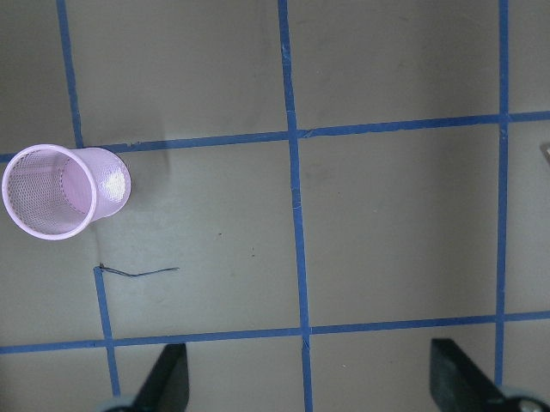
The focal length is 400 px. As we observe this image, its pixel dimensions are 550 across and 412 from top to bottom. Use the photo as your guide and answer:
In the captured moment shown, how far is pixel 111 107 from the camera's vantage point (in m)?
0.456

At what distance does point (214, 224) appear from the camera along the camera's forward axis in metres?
0.476

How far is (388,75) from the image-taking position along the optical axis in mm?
446

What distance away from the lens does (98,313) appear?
49.7cm

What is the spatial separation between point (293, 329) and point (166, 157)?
0.849ft

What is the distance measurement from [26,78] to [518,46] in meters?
0.553

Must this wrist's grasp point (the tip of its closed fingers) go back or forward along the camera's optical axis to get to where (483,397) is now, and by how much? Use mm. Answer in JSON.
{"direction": "back", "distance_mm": 51}

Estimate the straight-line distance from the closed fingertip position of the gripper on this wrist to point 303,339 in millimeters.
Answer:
355

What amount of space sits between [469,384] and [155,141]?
1.369 ft

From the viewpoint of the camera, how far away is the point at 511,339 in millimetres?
492

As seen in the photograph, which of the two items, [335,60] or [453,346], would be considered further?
[335,60]

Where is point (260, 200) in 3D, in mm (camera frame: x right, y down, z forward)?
(-19, -7, 471)

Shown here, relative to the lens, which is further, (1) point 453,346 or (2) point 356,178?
(2) point 356,178

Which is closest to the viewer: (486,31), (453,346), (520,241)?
(453,346)

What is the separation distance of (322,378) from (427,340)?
13.9 centimetres

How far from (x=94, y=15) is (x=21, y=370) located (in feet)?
1.471

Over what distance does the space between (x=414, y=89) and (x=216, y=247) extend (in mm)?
292

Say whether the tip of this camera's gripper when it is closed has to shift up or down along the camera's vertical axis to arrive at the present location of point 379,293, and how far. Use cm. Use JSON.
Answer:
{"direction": "down", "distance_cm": 4.8}

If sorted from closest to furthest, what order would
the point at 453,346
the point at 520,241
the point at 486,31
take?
1. the point at 453,346
2. the point at 486,31
3. the point at 520,241

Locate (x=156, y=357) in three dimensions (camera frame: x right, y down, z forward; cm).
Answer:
(-15.1, 19.2, 50.5)

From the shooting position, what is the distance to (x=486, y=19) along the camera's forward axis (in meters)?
0.434

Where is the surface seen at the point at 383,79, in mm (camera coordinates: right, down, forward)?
(119, -142, 446)

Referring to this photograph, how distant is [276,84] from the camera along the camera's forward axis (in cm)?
44.9

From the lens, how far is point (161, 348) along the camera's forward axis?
1.649 feet

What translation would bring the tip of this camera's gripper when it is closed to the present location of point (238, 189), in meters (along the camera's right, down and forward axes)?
(-0.057, -0.077, 0.309)

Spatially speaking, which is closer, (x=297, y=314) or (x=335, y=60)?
(x=335, y=60)

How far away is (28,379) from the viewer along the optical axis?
1.682 ft
